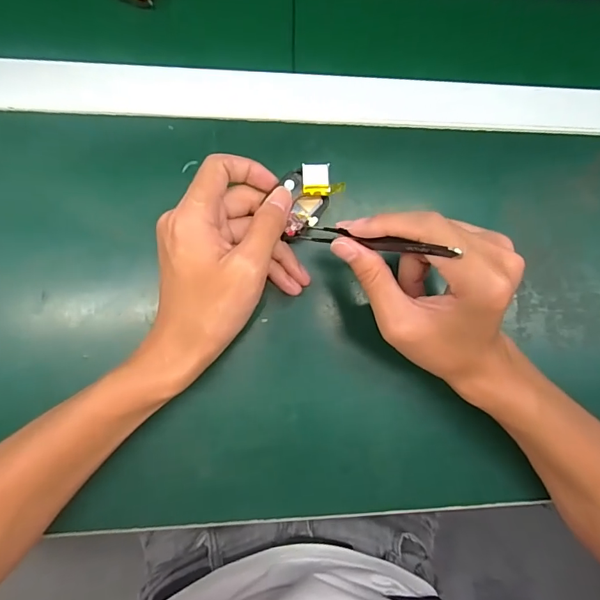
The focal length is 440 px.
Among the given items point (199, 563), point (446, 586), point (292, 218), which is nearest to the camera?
point (292, 218)

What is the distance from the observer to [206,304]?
0.27 meters

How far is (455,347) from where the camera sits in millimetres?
259

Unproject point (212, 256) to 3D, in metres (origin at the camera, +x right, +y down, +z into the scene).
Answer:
(-0.052, -0.027, 0.266)

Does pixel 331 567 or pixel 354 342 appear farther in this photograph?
pixel 331 567

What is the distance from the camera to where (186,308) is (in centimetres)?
27.1

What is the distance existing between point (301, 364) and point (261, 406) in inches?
1.68

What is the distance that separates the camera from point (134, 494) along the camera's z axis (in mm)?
325

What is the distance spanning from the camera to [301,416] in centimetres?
34.0

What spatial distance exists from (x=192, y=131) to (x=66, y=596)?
110.4cm

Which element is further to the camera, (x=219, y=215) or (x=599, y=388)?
(x=599, y=388)

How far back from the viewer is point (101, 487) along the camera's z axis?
0.32 meters

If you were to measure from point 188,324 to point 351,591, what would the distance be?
0.29 metres

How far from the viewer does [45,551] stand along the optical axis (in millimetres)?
1013

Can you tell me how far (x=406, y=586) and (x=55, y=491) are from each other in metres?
0.36

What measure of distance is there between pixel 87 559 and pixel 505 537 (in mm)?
945

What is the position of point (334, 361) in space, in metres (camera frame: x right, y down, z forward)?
(0.027, 0.047, 0.343)

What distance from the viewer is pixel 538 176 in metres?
0.35

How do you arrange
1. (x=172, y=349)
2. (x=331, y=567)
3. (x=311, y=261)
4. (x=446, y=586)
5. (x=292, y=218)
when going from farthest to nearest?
1. (x=446, y=586)
2. (x=331, y=567)
3. (x=311, y=261)
4. (x=292, y=218)
5. (x=172, y=349)

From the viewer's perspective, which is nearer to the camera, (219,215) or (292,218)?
(219,215)

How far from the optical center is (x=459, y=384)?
28.0cm

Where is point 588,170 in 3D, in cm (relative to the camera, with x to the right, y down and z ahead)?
(24.0, -10.8, 35.0)

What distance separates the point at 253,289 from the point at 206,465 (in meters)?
0.15
